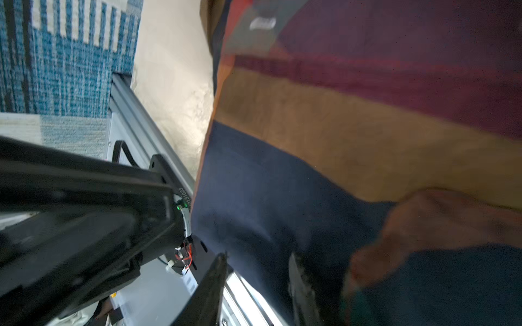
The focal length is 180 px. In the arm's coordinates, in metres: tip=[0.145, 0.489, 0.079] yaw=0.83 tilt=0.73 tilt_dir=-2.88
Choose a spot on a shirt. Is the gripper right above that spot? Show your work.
Shirt: pixel (339, 127)
Spot straight below the gripper: (269, 253)
Error right in the picture: about 0.035 m
Error up in the picture: about 0.065 m
Picture right, in the arm's axes = (cos(yaw), sin(yaw)) = (cos(0.83), sin(0.83)) = (0.675, 0.738)
Picture up, in the arm's axes = (-sin(yaw), cos(yaw)) = (-0.738, 0.675)
Move = error right * picture right + error up * picture up = 0.035 * (0.675, 0.738) + 0.065 * (-0.738, 0.675) = (-0.024, 0.070) m
Goal = tip + move = (0.145, 0.489) + (-0.024, 0.070) = (0.121, 0.559) m
Length of the move = sqrt((-0.024)^2 + 0.070^2) = 0.074 m
Lined up (within 0.02 m)? 0.074 >= 0.02, so no
